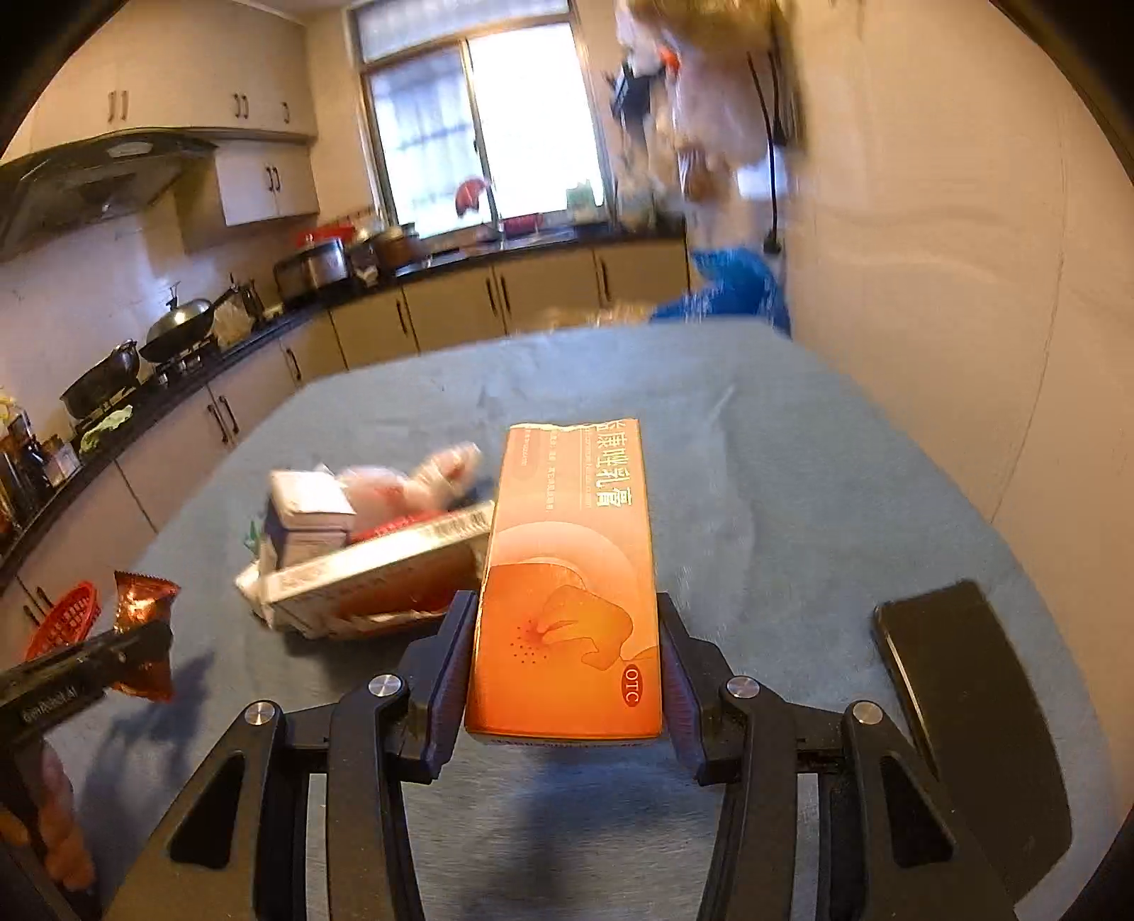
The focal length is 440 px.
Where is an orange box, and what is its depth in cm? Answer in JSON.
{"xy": [565, 654], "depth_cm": 9.5}
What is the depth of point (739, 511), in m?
0.236
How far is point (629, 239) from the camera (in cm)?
135.3
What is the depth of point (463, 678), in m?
0.090
